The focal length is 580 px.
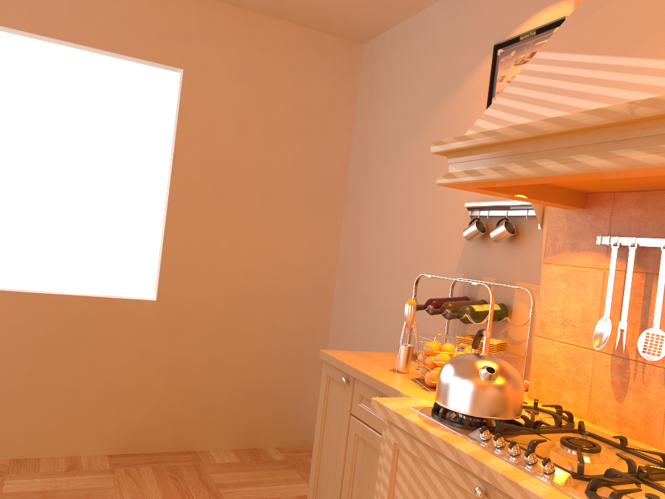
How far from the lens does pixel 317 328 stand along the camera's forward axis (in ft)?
12.5

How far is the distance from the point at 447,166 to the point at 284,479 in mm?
1940

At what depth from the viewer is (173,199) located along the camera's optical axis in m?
3.37

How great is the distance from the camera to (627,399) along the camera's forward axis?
5.51 ft

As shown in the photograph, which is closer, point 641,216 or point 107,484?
point 641,216

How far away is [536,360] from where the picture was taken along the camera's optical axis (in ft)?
6.58

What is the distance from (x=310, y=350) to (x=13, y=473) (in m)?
1.78

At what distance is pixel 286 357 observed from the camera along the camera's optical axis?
12.2ft

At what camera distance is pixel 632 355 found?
1.68m

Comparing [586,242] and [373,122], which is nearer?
[586,242]

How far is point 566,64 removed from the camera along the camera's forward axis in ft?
4.91

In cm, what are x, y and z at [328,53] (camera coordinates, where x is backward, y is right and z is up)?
(-374, -2, 127)

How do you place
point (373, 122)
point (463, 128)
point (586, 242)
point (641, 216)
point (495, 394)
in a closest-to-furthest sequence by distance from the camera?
point (495, 394)
point (641, 216)
point (586, 242)
point (463, 128)
point (373, 122)

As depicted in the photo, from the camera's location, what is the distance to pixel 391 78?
11.3 ft

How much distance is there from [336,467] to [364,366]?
435 millimetres

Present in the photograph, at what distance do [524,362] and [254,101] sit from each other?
7.37 ft

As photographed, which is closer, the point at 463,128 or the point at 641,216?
the point at 641,216

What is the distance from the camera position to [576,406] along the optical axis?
72.3 inches

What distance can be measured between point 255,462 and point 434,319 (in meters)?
1.47

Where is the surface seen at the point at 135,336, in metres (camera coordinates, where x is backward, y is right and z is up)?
(-3.32, -1.14, -0.50)

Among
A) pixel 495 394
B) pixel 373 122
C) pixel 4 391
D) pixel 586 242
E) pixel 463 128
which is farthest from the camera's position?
pixel 373 122

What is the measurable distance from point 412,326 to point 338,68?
7.11 ft

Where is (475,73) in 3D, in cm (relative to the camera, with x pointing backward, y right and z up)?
(-273, 68, 83)
